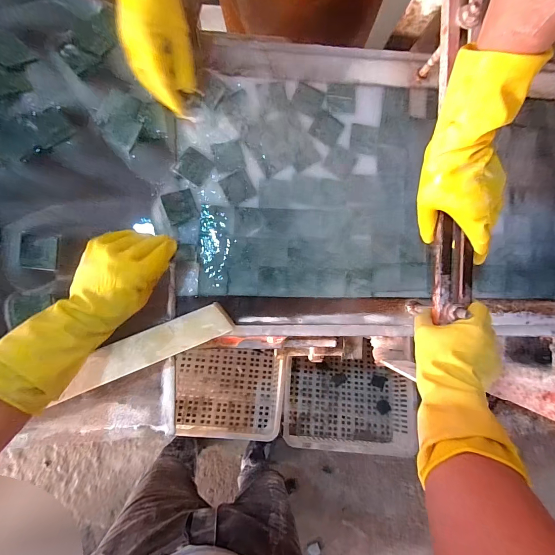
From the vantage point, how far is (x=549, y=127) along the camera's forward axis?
0.522 meters

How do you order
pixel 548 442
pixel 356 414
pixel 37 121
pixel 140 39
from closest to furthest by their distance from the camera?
1. pixel 140 39
2. pixel 37 121
3. pixel 356 414
4. pixel 548 442

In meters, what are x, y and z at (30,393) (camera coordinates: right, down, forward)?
(-0.272, 0.129, 0.336)

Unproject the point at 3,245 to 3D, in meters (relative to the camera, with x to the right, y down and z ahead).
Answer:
(-0.391, -0.044, 0.446)

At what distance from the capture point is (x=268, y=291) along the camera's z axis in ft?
1.635

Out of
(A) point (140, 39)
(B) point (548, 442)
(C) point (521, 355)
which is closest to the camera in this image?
(A) point (140, 39)

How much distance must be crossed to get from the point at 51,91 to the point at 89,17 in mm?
116

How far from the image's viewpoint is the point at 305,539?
1090 mm

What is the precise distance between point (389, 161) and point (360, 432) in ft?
2.824

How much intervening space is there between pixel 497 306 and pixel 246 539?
0.574 metres

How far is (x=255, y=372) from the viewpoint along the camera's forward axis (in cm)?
102.9

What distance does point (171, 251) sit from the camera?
0.453 m

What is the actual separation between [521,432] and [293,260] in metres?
1.236

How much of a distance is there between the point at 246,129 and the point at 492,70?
32.6 cm

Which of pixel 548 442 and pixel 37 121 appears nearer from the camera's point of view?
pixel 37 121

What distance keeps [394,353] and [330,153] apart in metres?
0.376

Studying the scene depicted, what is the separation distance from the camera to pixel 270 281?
0.499m

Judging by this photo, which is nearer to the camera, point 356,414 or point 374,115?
point 374,115

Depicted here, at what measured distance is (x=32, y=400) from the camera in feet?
1.113

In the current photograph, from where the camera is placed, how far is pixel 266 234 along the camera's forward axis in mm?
500

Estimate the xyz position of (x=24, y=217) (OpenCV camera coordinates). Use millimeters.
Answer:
(-363, -85, 450)

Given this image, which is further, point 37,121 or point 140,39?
point 37,121

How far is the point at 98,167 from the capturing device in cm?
46.3
